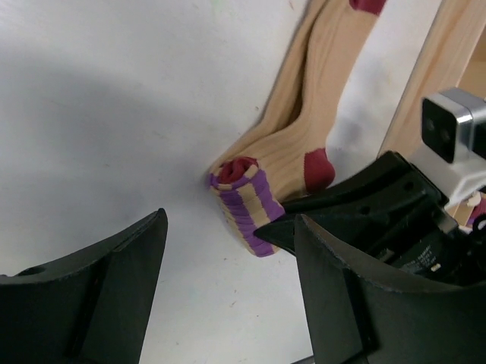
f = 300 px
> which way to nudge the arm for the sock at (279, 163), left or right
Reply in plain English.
Looks like right.
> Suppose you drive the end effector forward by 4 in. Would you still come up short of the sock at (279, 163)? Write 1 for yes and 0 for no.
0
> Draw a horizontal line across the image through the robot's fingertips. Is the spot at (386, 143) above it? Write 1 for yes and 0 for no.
1.
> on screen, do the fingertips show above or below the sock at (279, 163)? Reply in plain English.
In the image, the fingertips are below the sock at (279, 163).
